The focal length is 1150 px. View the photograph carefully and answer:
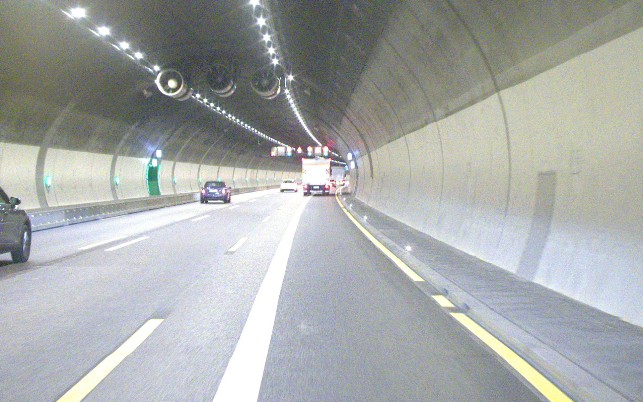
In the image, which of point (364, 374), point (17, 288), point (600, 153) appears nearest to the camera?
point (364, 374)

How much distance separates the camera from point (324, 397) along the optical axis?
27.0 feet

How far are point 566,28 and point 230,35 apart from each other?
40142 millimetres

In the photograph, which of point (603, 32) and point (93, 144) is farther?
point (93, 144)

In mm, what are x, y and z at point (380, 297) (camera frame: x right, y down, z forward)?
(819, 1335, 15249)

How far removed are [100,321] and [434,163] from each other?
22.9 m

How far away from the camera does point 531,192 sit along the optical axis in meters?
18.6

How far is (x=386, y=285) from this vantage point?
667 inches

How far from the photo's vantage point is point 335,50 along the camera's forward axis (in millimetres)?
43645

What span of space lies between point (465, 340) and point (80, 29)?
3503 cm

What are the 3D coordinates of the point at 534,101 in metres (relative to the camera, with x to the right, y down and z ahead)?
(3.35, -1.47, 17.89)

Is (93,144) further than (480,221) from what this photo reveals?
Yes

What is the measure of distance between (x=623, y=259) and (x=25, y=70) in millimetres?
35116

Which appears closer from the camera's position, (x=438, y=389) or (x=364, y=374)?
(x=438, y=389)

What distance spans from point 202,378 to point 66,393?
1.17 metres

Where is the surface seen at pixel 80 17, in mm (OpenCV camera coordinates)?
(-8558, -6369, 41107)

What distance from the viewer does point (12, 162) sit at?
163 feet

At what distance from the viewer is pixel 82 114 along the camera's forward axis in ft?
192

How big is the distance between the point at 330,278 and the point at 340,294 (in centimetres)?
245

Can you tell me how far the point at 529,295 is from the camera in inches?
575

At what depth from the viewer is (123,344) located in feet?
35.2

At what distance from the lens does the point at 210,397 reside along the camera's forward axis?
8.14m

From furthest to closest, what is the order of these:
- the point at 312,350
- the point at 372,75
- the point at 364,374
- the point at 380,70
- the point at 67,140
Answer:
the point at 67,140
the point at 372,75
the point at 380,70
the point at 312,350
the point at 364,374
